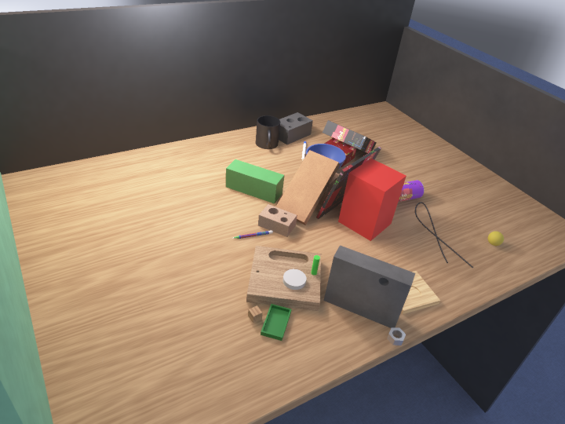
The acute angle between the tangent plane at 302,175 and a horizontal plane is 35°.
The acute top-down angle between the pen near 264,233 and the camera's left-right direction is 19°.
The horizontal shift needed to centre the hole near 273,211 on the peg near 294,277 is 240 millimeters.
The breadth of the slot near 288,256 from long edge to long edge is 32 millimeters.
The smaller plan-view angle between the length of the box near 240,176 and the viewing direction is 71°.
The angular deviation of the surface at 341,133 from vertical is 32°.
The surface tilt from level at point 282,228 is 89°.
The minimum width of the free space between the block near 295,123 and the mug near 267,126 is 11 millimeters.
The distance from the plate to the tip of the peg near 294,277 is 12 millimeters.
